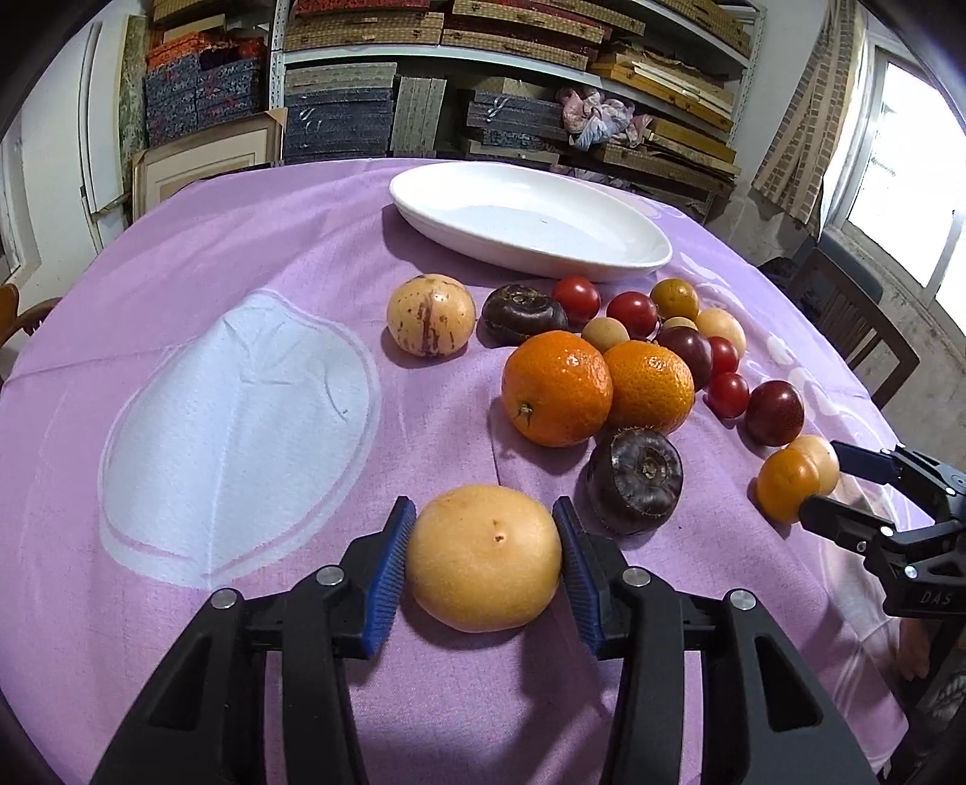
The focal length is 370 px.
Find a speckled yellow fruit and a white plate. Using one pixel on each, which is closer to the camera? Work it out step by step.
Speckled yellow fruit: at (430, 314), depth ≈ 16.1 cm
White plate: at (511, 216), depth ≈ 32.5 cm
Depths: 16.1 < 32.5
Closer: speckled yellow fruit
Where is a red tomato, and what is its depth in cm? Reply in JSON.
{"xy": [632, 309], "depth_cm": 20.7}
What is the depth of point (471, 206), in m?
0.330
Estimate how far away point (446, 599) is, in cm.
8.7
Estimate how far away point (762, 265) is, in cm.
107.8
